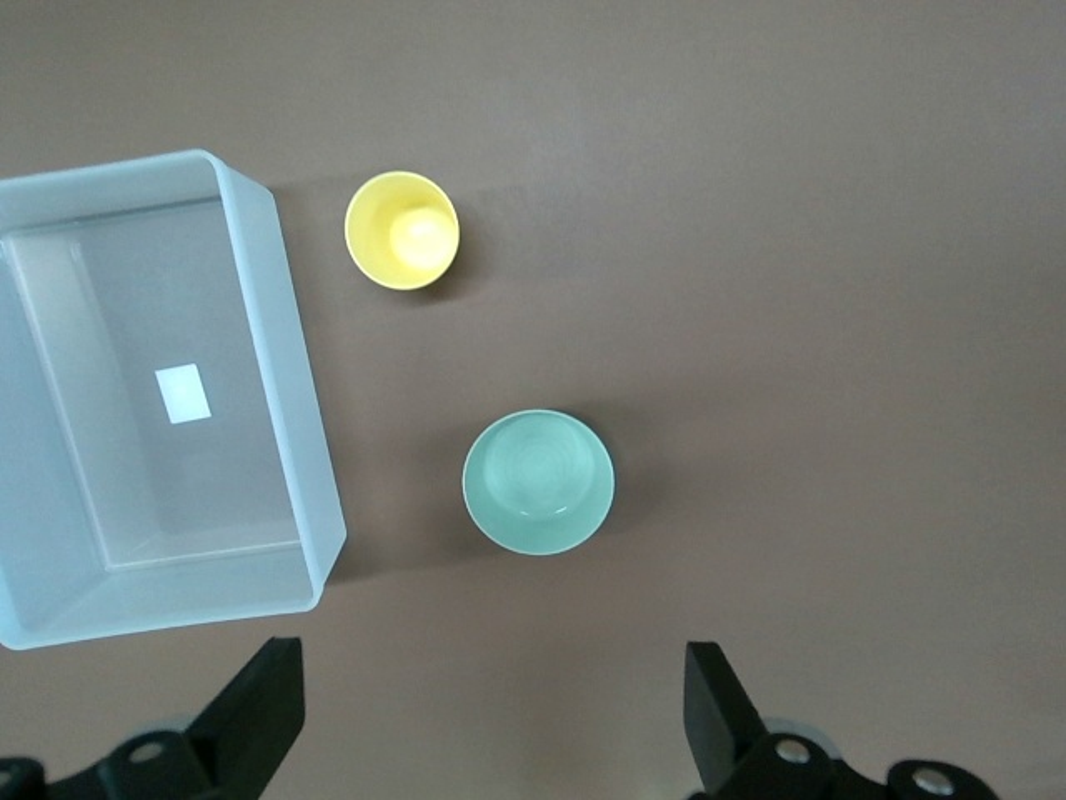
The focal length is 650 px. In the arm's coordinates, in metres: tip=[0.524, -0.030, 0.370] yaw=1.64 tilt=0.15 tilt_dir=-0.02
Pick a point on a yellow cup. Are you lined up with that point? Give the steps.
Yellow cup: at (402, 224)
Spot straight below the gripper: (531, 373)
Error right in the picture ≈ -0.098 m
Error up in the picture ≈ 0.121 m
Picture right, in the arm's axes = (cos(yaw), sin(yaw)) = (cos(1.64), sin(1.64)) = (-0.069, 0.998)
Picture up, in the arm's axes = (-sin(yaw), cos(yaw)) = (-0.998, -0.069)
Move = error right * picture right + error up * picture up = -0.098 * (-0.069, 0.998) + 0.121 * (-0.998, -0.069) = (-0.114, -0.106) m
New position = tip + move = (0.524, -0.030) + (-0.114, -0.106) = (0.410, -0.136) m
Distance to move = sqrt((-0.114)^2 + (-0.106)^2) = 0.156 m
Lined up (within 0.02 m)? 0.156 >= 0.02, so no
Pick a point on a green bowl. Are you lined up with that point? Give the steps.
Green bowl: at (538, 474)
Spot straight below the gripper: (531, 373)
Error right in the picture ≈ 0.004 m
Error up in the picture ≈ -0.087 m
Picture right, in the arm's axes = (cos(yaw), sin(yaw)) = (cos(1.64), sin(1.64)) = (-0.069, 0.998)
Picture up, in the arm's axes = (-sin(yaw), cos(yaw)) = (-0.998, -0.069)
Move = error right * picture right + error up * picture up = 0.004 * (-0.069, 0.998) + (-0.087) * (-0.998, -0.069) = (0.087, 0.010) m
New position = tip + move = (0.524, -0.030) + (0.087, 0.010) = (0.611, -0.020) m
Distance to move = sqrt(0.087^2 + 0.010^2) = 0.088 m
Lined up (within 0.02 m)? 0.088 >= 0.02, so no
